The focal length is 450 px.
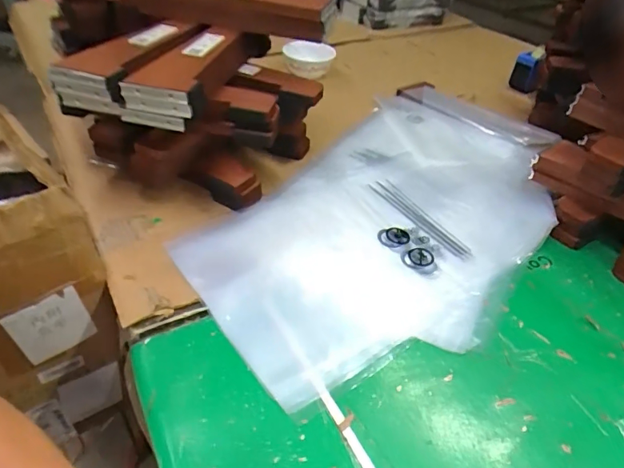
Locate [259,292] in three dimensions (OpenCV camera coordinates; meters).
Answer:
(-0.060, 0.067, 0.522)

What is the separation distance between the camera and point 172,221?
61.6cm

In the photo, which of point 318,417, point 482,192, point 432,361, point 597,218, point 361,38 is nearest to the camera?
point 318,417

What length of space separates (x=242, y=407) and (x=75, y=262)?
0.784 feet

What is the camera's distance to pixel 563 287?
1.845ft

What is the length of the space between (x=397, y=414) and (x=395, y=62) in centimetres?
91.1

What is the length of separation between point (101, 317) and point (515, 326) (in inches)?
19.08

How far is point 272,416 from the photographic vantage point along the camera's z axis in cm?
42.0

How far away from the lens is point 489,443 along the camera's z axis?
40.8cm

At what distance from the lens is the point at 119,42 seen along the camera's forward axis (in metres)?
0.568

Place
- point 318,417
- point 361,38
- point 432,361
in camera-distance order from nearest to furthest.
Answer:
point 318,417 → point 432,361 → point 361,38

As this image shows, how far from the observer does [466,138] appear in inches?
31.83

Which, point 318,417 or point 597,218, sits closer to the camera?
point 318,417

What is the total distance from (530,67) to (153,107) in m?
0.754

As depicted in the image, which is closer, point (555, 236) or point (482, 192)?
point (555, 236)

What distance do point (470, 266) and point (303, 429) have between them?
0.302m

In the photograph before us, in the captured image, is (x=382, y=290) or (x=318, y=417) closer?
(x=318, y=417)

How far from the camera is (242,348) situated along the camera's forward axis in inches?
18.80

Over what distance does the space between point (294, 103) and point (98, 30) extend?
14.41 inches

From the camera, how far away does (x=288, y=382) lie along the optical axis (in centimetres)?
44.3

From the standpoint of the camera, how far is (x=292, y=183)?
2.243 feet

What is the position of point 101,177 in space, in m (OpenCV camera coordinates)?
(-0.323, -0.087, 0.697)

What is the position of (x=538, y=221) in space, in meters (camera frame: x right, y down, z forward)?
(0.319, -0.018, 0.643)
